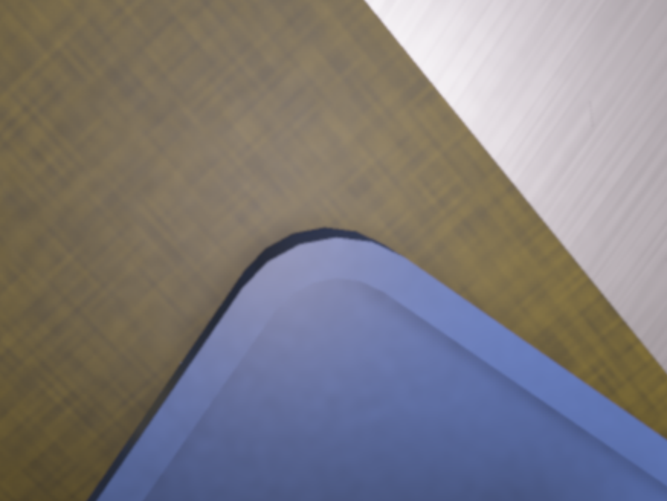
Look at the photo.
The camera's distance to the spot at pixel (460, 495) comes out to 4.1 in.
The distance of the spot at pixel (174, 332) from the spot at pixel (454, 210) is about 1.7 in.
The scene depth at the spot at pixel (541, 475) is 4.2 in.
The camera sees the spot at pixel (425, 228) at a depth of 4.0 in.
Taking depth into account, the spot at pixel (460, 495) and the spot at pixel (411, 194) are 1.8 in apart.
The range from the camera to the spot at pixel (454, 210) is 4.0 in.
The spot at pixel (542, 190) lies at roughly 4.1 in from the camera.
